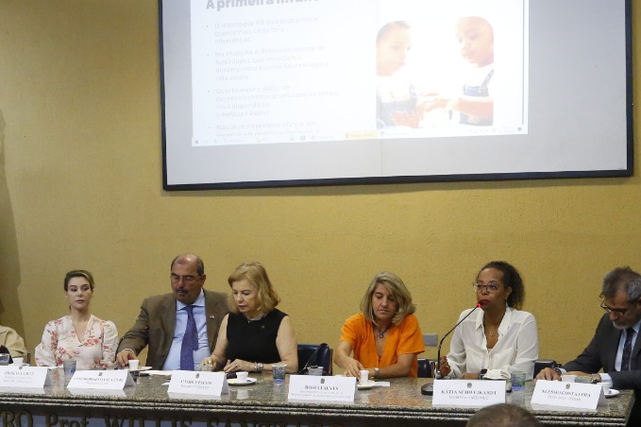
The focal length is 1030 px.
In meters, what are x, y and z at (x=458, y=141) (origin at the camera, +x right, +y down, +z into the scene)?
(0.89, -0.46, 6.65)

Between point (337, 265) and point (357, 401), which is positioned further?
point (337, 265)

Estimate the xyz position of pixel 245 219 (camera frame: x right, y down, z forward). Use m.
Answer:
(-0.52, 0.05, 7.25)

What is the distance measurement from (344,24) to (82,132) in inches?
86.4

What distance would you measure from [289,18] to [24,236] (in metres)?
2.67

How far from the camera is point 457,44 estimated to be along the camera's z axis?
662 centimetres

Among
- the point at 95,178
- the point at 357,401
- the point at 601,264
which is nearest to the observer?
the point at 357,401

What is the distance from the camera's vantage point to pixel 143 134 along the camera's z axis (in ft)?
24.8

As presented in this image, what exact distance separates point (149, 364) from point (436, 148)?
8.59 ft

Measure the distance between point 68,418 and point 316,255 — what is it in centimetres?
362

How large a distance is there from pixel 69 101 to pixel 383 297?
422 centimetres

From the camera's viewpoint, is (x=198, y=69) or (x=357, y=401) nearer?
(x=357, y=401)

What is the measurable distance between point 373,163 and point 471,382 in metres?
3.71

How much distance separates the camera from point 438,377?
4.02m

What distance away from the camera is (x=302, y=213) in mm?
7095

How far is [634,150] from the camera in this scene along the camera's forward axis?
20.8ft

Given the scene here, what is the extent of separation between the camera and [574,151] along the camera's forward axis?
252 inches

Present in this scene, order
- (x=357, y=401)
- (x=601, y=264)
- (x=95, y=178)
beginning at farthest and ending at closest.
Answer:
1. (x=95, y=178)
2. (x=601, y=264)
3. (x=357, y=401)

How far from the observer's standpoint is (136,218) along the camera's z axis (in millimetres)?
7566

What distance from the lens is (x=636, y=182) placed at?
633 cm

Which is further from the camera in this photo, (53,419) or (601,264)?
(601,264)

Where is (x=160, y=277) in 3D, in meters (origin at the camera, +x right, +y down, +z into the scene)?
(-1.16, 0.47, 7.51)
